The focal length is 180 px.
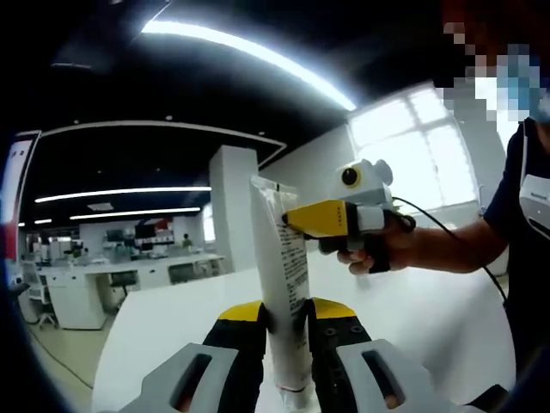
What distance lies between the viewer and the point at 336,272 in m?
0.74

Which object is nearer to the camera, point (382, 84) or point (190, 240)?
point (382, 84)

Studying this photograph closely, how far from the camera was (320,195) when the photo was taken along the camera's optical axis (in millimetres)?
3201

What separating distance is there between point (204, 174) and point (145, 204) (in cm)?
223.9

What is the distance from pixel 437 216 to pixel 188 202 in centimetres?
586.2

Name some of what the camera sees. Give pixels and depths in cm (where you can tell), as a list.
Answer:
- white tube (284, 285): 9.7 cm
- white table (447, 300)

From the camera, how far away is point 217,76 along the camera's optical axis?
5.223 ft

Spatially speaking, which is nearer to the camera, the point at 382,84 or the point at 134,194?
the point at 382,84

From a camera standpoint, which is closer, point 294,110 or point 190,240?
point 294,110

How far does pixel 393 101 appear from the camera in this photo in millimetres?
2007

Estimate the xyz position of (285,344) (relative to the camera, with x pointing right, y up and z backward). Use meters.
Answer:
(0.001, -0.078, -0.093)

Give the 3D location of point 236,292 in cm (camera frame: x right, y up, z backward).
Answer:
(-18.6, -29.3, -65.7)

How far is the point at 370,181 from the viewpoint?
201mm

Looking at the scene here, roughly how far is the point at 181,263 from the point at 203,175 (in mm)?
2822

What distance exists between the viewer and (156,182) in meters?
3.74

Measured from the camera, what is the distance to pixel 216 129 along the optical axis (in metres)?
2.51

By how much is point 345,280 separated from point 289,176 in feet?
11.03

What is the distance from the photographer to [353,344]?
54mm
